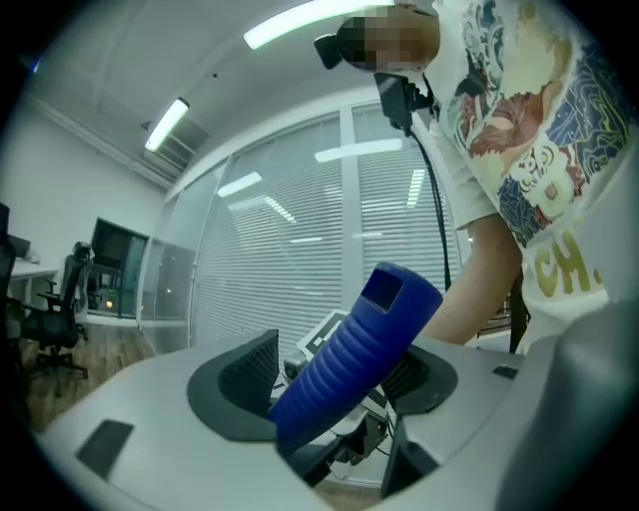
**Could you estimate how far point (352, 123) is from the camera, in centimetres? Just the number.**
95.7

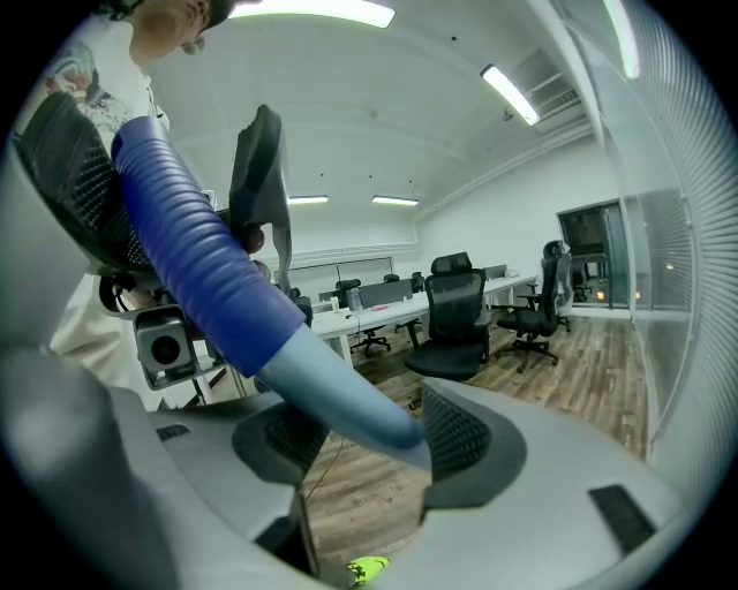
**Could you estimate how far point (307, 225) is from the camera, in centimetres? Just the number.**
476.2

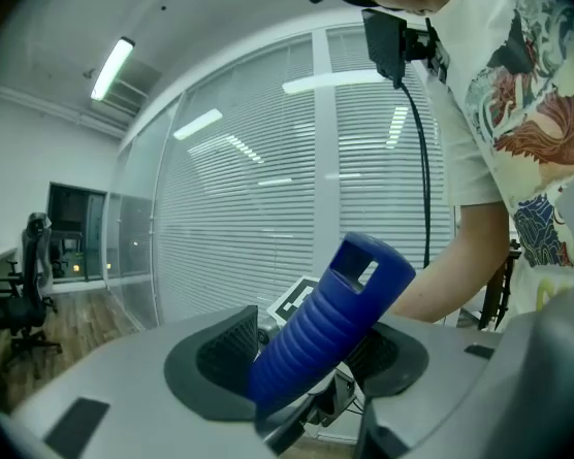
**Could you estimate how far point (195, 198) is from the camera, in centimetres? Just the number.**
90.3

